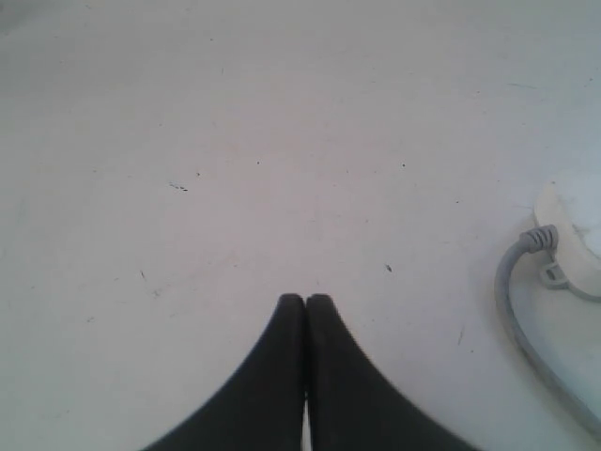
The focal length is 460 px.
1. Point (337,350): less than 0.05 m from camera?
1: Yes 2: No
2
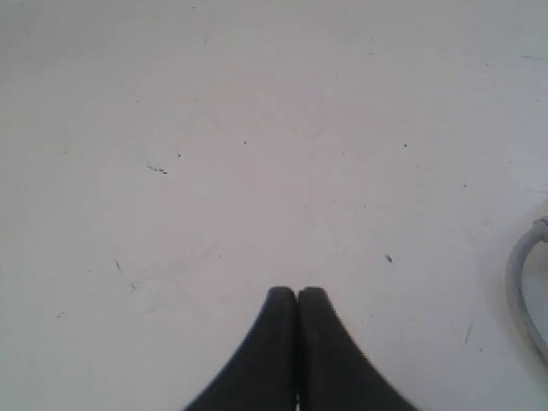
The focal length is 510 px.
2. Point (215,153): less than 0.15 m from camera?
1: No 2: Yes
1
